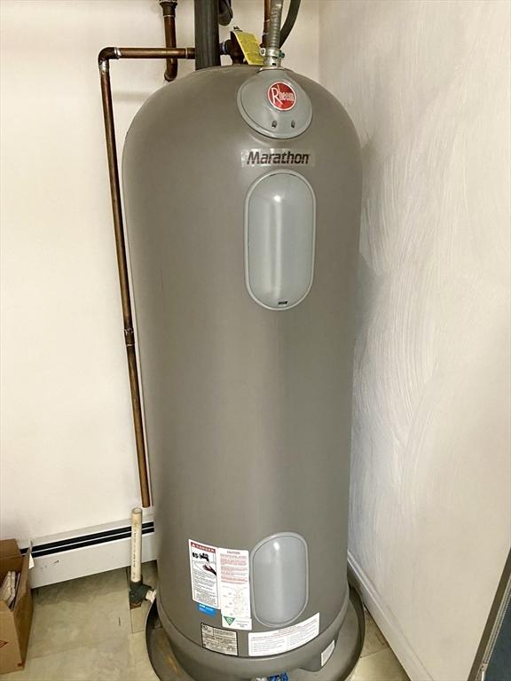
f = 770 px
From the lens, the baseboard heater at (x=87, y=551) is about 2.9 m away.
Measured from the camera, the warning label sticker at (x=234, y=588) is 2.2 m away.
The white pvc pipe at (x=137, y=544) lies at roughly 2.7 m from the camera.
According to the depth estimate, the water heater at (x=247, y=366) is 2.0 m from the camera.
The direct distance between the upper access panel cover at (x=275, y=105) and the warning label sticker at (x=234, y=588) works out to 1.3 m.
